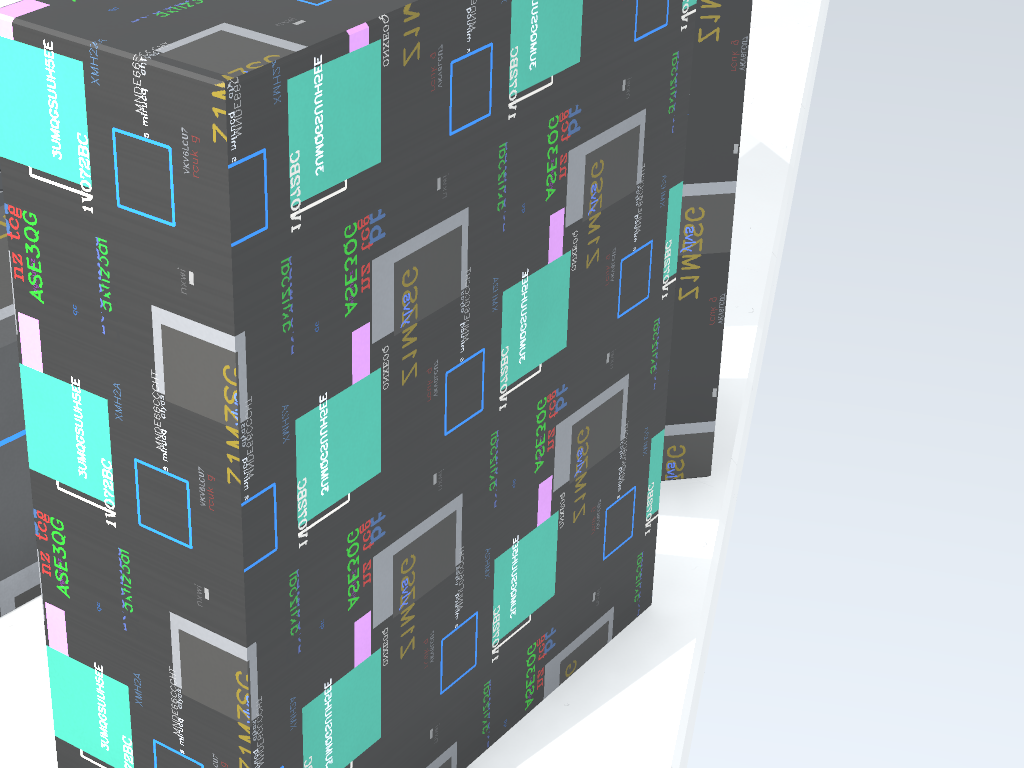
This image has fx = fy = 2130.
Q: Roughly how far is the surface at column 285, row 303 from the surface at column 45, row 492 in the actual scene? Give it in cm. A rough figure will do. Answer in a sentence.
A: distance from the surface at column 285, row 303 to the surface at column 45, row 492 is roughly 8 cm
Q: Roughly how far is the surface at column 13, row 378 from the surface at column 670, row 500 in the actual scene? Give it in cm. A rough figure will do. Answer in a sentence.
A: distance from the surface at column 13, row 378 to the surface at column 670, row 500 is roughly 21 cm
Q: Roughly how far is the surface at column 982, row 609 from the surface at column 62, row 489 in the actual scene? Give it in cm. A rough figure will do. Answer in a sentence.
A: distance from the surface at column 982, row 609 to the surface at column 62, row 489 is roughly 182 cm
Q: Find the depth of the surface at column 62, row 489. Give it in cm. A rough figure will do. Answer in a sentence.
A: In camera coordinates, the surface at column 62, row 489 has a depth of 46 cm.
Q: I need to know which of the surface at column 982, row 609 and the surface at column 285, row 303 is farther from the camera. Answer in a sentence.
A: Given the surface at column 982, row 609 and the surface at column 285, row 303, the farther one from the lens is the surface at column 982, row 609.
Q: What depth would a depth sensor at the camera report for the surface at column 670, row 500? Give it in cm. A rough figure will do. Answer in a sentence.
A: By my estimate, the surface at column 670, row 500 is 67 cm from the camera.
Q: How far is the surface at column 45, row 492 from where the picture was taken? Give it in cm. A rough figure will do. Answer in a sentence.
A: The camera sees the surface at column 45, row 492 at a depth of 47 cm.
